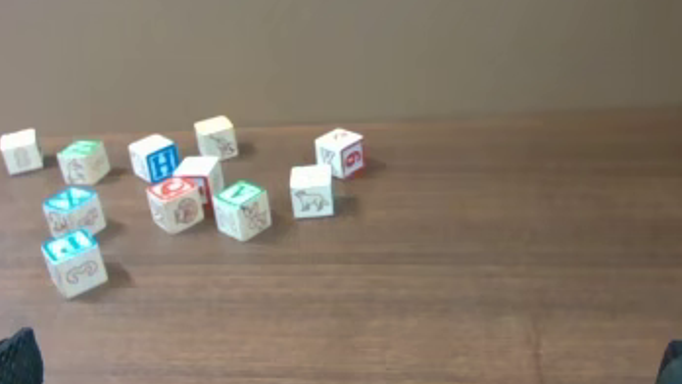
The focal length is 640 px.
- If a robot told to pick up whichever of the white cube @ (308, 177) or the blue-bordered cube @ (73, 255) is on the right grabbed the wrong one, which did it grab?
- The blue-bordered cube
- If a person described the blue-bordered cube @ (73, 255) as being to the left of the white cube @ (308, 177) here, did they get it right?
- Yes
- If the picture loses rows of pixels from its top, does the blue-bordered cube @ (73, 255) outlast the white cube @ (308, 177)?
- Yes
